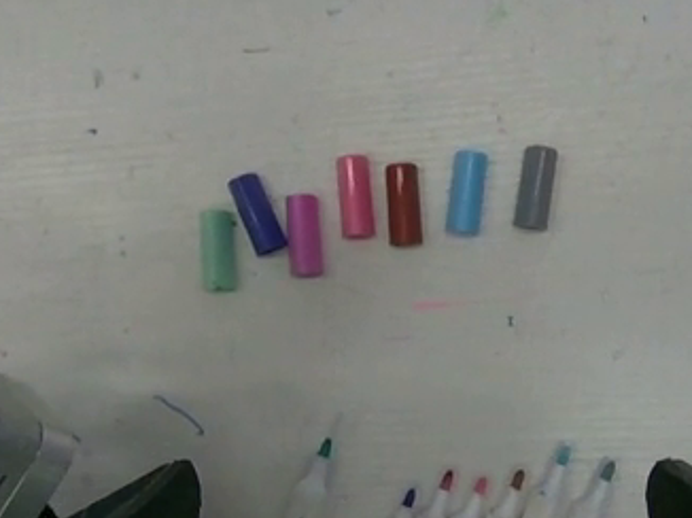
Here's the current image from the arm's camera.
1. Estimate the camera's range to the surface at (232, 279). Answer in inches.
13.0 inches.
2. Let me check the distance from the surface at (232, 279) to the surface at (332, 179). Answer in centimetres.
5.4 centimetres.
